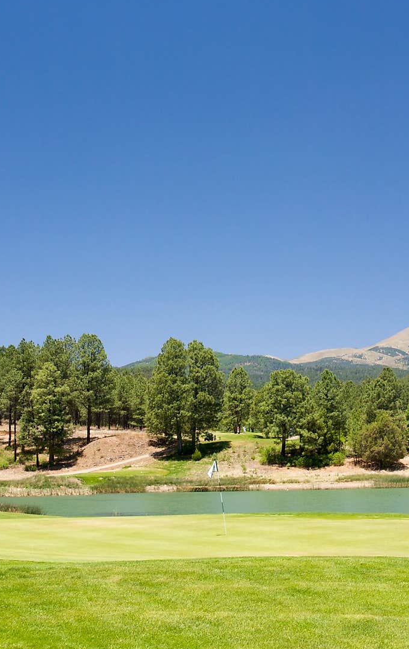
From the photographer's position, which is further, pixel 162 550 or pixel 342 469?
pixel 342 469

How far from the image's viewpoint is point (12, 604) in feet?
33.4

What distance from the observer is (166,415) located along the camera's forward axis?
69717 mm

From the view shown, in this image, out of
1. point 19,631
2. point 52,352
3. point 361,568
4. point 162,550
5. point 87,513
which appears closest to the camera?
point 19,631

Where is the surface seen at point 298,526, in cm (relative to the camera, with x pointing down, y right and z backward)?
(742, 345, -2034)

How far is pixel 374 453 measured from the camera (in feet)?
204

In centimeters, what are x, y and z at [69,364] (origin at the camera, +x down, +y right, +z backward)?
(566, -1832, -7800)

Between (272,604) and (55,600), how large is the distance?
4039 mm

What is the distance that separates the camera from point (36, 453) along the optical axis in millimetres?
68822

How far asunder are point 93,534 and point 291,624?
1122cm

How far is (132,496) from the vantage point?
46186 mm

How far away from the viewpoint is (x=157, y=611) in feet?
32.7

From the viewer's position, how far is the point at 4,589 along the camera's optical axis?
11.1 meters

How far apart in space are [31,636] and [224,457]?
61.1 meters

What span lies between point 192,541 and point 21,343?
212 feet

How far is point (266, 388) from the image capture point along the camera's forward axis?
73.6 meters

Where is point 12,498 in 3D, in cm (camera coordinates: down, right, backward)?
(1402, -1531, -4555)

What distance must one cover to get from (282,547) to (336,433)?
55642 mm

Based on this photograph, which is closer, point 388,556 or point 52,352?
point 388,556

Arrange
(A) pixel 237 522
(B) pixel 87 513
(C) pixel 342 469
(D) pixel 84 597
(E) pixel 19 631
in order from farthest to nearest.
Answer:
1. (C) pixel 342 469
2. (B) pixel 87 513
3. (A) pixel 237 522
4. (D) pixel 84 597
5. (E) pixel 19 631

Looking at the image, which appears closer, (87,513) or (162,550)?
(162,550)

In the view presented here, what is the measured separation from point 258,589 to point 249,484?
43.2m

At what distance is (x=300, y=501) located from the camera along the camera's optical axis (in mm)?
41694
